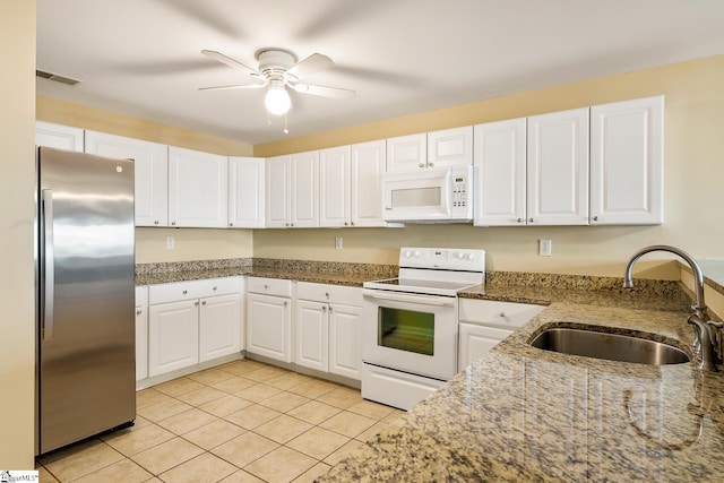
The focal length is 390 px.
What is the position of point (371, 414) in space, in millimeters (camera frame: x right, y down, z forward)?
(70, 1251, 2818)

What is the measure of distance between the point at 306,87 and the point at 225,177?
193cm

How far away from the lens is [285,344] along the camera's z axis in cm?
365

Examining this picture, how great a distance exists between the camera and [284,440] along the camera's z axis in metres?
2.45

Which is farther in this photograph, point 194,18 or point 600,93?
point 600,93

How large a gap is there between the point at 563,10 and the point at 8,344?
299cm

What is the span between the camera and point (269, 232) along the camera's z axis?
4.57 metres

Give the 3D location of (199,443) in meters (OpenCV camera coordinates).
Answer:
(-1.00, 1.25, 2.41)

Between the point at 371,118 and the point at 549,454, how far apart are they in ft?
11.0

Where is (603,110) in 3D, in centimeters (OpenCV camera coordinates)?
(152, -82, 245)

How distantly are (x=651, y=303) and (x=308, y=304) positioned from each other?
2.49 metres

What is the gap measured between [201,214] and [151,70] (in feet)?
4.95

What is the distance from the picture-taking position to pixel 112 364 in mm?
2484

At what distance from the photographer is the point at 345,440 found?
2451 millimetres

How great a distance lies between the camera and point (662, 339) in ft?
4.66

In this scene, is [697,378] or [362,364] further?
[362,364]

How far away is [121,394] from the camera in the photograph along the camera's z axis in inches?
99.6

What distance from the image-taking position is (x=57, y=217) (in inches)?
86.4

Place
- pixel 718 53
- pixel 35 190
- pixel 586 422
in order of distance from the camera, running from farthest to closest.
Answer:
1. pixel 718 53
2. pixel 35 190
3. pixel 586 422

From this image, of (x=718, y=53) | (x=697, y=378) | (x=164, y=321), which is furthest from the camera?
(x=164, y=321)

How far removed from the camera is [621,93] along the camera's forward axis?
2.63 m

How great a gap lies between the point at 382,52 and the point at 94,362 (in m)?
2.59
